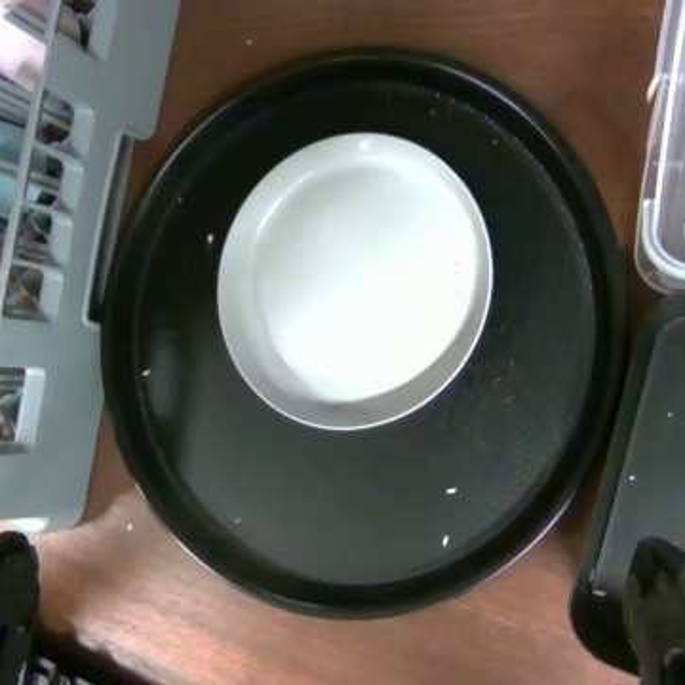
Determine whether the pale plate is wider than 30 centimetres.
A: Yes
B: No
B
